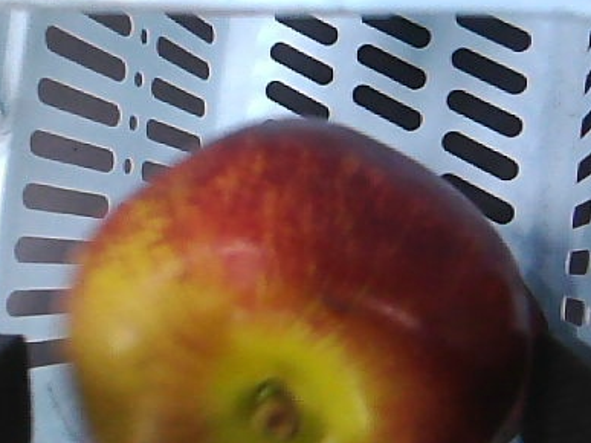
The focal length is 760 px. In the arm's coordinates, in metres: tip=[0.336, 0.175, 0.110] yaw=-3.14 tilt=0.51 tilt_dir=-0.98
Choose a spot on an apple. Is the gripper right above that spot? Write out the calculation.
Apple: pixel (303, 353)
Where the gripper would land: (279, 395)
Offset right in the picture ≈ 0.007 m
Offset up in the picture ≈ 0.008 m
Picture right, in the arm's axes = (cos(yaw), sin(yaw)) = (cos(-3.14), sin(-3.14)) = (-1.000, -0.002)
Picture up, in the arm's axes = (-sin(yaw), cos(yaw)) = (0.002, -1.000)
Move = offset right × picture right + offset up × picture up = 0.007 × (-1.000, -0.002) + 0.008 × (0.002, -1.000) = (-0.007, -0.008) m
Target = tip + move = (0.336, 0.175) + (-0.007, -0.008) = (0.329, 0.167) m
Distance to move = √((-0.007)² + (-0.008)²) = 0.011 m
Lined up (within 0.02 m)? 0.011 < 0.02, so yes
